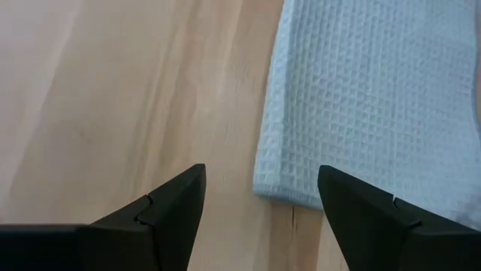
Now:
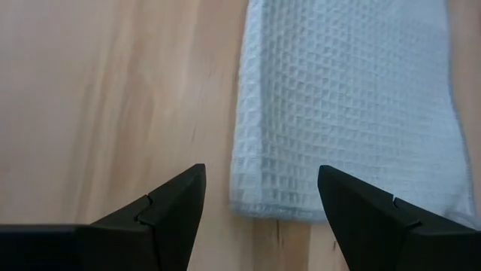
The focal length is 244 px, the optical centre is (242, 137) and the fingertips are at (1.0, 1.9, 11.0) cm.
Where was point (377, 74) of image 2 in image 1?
[396, 84]
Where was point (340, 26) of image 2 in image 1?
[362, 41]
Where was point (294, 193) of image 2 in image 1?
[308, 183]
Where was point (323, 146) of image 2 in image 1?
[339, 146]
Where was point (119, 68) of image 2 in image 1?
[172, 71]
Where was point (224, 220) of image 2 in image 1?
[248, 199]
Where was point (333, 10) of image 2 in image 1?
[356, 26]
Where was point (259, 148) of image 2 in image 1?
[280, 141]
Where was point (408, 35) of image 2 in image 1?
[430, 49]
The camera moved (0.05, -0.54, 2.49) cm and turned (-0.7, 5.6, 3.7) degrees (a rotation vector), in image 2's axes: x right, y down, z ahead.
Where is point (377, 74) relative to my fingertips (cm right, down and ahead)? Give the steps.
Match in image 1: (396, 84)
Lens distortion: small
Without the rotation = (396, 84) rotated by (0.7, -5.6, -3.7) degrees = (361, 75)
Shift in x = 361 - 377 = -16 px
Pixels from centre = 361 - 242 = 119 px
Depth = (focal length · move right - pixels from centre · move ahead) / shift = (244 · 0.05 - 119 · 2.49) / (-16) = (12.2 - 296.31) / (-16) = -284.11 / (-16) = 17.8 cm
Right of the camera ≈ 10.0 cm
Down from the camera ≈ -4.7 cm
From the fingertips = (right, down, depth) - fingertips = (10.0, -4.7, 17.8) - (1.0, 1.9, 11.0) = (9.0, -6.6, 6.8) cm
Between the fingers? no
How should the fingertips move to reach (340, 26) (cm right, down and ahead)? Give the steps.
Match in image 1: (362, 41)
Lens distortion: small
Without the rotation = (362, 41) rotated by (0.7, -5.6, -3.7) degrees = (328, 35)
Shift in x = 328 - 340 = -12 px
Pixels from centre = 328 - 242 = 86 px
Depth = (focal length · move right - pixels from centre · move ahead) / shift = (244 · 0.05 - 86 · 2.49) / (-12) = (12.2 - 214.14) / (-12) = -201.94 / (-12) = 16.8 cm
Right of the camera = (x - centre x) · depth / focal length = (340 - 242) · 16.8 / 244 = 6.7 cm
Down from the camera = (y - centre y) · depth / focal length = (26 - 137) · 16.8 / 244 = -7.6 cm
From the fingertips = (right, down, depth) - fingertips = (6.7, -7.6, 16.8) - (1.0, 1.9, 11.0) = (5.7, -9.5, 5.8) cm
Between the fingers? no
